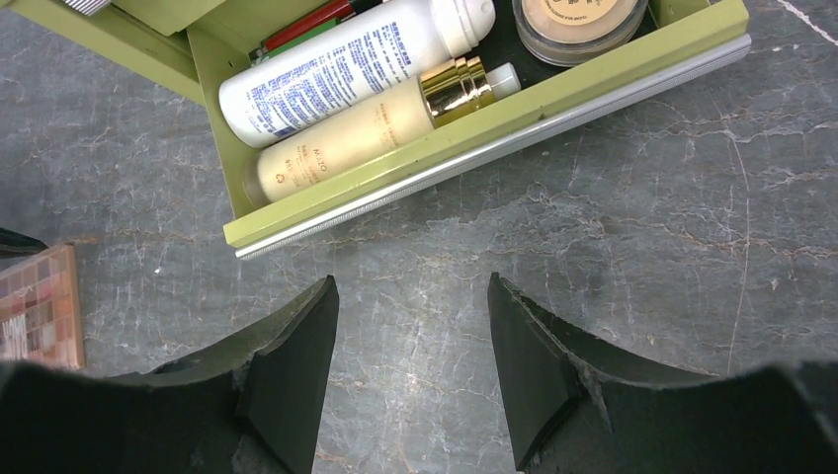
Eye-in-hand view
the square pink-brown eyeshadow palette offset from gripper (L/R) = 33.2 cm to the left
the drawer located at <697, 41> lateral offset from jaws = 10.4 cm to the right
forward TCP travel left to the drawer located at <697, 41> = 7.2 cm
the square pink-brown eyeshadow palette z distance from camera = 37.3 cm
